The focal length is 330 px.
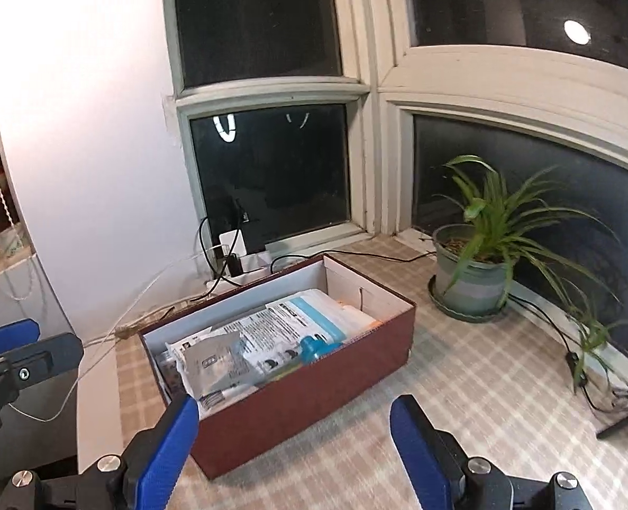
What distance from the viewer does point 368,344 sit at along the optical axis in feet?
1.139

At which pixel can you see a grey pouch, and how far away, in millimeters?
(211,364), 328 millimeters

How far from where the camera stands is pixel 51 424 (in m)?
0.514

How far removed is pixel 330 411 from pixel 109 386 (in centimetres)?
34.0

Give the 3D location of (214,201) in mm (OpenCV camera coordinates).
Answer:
(-195, -111, 627)

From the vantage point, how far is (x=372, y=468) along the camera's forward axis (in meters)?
0.286

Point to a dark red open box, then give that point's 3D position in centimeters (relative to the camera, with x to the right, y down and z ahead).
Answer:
(318, 395), at (0.6, 14.9, 32.8)

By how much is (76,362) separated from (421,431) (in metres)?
0.157

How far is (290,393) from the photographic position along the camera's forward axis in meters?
0.298

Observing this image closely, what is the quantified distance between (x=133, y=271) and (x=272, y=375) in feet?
1.166

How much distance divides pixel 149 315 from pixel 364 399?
0.403 metres

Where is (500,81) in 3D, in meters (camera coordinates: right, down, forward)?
(0.301, -0.295, 0.414)

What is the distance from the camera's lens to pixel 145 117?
45.1 centimetres

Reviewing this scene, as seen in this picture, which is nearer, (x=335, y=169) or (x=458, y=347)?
(x=458, y=347)

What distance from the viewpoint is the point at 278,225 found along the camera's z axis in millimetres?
732

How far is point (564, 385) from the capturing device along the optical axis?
0.349 m

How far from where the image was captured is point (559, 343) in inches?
16.77

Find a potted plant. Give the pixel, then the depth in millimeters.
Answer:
[476,273], 451 millimeters

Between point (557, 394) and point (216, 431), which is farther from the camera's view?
point (557, 394)
